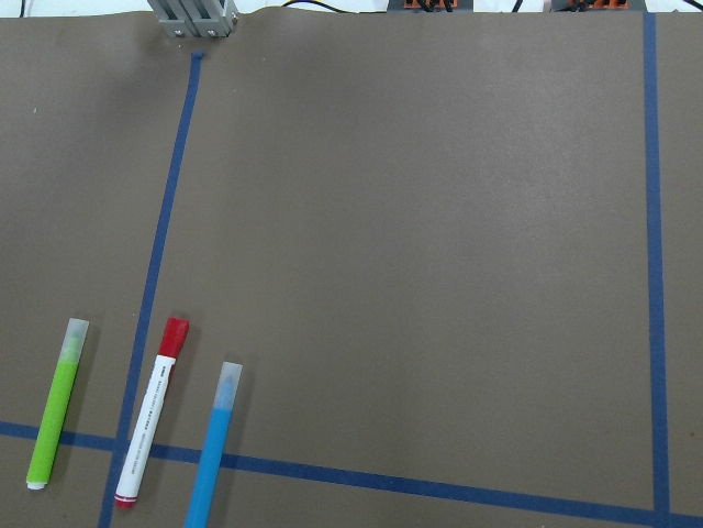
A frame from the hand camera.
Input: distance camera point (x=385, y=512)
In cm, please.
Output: 36.1
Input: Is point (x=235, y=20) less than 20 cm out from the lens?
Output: nope
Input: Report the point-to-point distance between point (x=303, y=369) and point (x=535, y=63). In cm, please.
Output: 32.3
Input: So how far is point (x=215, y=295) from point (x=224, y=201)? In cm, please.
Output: 8.3
